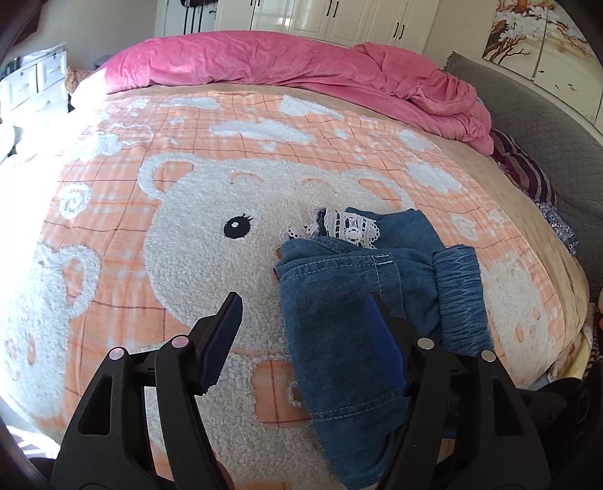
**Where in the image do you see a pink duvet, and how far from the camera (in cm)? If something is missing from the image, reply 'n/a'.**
(301, 71), 60.1 centimetres

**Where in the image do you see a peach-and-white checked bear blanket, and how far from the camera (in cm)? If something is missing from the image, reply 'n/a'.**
(211, 210), 22.4 centimetres

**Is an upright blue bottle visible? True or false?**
false

